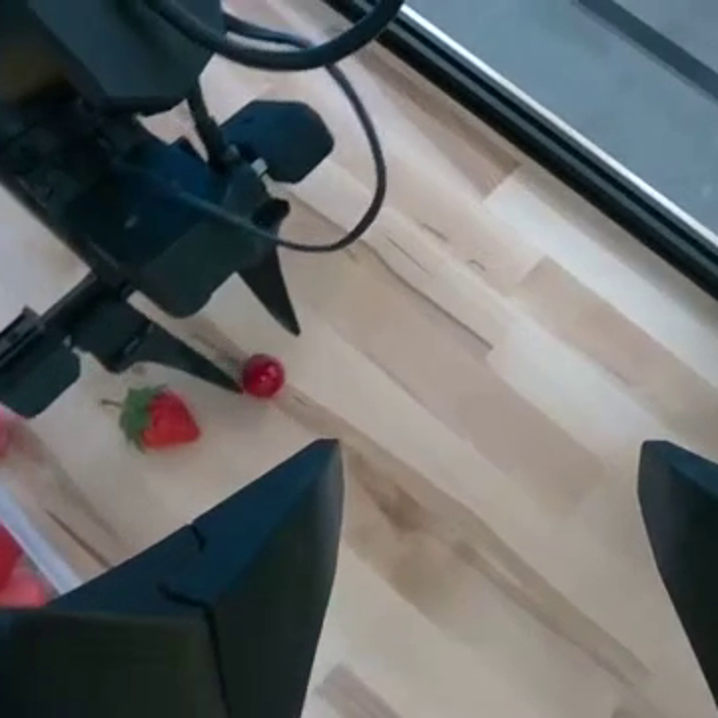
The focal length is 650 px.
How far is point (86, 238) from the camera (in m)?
0.248
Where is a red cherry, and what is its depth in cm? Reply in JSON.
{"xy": [262, 367], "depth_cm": 36.6}
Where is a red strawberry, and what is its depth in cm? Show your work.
Position in the image: (156, 419)
Edges: (120, 417), (192, 417)
Apparent size = 192 − 120 = 72 px
Actual size ≈ 3.6 cm
Depth = focal length × actual size ÷ apparent size = 650 × 3.6 ÷ 72 = 32.5 cm
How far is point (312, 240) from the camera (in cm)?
40.9
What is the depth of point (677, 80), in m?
1.693
